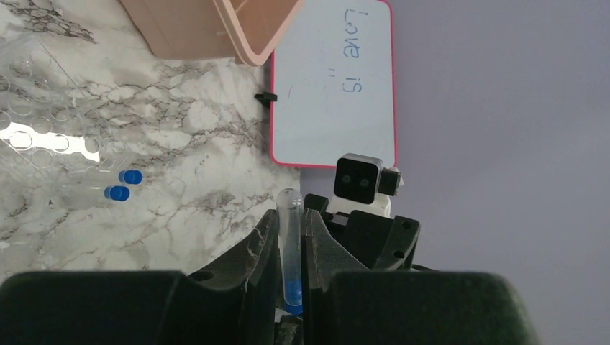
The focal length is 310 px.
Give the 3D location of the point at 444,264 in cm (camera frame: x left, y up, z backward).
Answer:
(-32.2, -20.9, -72.9)

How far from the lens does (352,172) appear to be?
11.76 inches

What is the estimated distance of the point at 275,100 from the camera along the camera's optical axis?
0.627 m

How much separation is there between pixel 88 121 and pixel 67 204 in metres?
0.086

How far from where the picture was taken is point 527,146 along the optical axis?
674 mm

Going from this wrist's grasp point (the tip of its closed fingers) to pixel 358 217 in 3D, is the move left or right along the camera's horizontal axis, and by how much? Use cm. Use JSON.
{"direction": "right", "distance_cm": 5.2}

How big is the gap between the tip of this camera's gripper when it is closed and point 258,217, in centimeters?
49.4

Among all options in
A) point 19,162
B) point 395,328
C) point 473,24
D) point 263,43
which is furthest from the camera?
point 473,24

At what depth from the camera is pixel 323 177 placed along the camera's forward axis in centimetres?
84.4

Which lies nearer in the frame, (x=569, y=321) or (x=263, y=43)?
(x=263, y=43)

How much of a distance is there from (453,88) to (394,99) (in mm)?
142

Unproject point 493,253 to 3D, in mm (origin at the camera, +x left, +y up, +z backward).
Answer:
(-417, -173, -693)

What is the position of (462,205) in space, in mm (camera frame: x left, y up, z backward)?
(-359, -67, -718)

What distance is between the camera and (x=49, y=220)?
282mm

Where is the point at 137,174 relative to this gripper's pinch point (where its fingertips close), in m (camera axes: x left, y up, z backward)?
(0.143, 0.020, -0.124)

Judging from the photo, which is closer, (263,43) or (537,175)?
(263,43)

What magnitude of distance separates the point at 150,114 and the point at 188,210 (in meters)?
0.143

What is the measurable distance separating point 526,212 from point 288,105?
56.4 cm

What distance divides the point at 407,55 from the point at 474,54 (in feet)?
0.493

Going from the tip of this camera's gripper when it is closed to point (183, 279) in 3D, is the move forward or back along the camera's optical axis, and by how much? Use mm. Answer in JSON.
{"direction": "back", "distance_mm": 115}

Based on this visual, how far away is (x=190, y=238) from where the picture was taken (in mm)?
452

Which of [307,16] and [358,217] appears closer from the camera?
[358,217]

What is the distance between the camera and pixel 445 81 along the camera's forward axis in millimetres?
738

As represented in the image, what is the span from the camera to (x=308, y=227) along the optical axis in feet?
0.378

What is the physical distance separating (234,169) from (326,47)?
1.125 ft

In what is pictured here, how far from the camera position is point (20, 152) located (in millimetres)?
263

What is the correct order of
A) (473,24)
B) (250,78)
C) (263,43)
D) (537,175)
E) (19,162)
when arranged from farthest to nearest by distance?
(473,24), (537,175), (250,78), (263,43), (19,162)
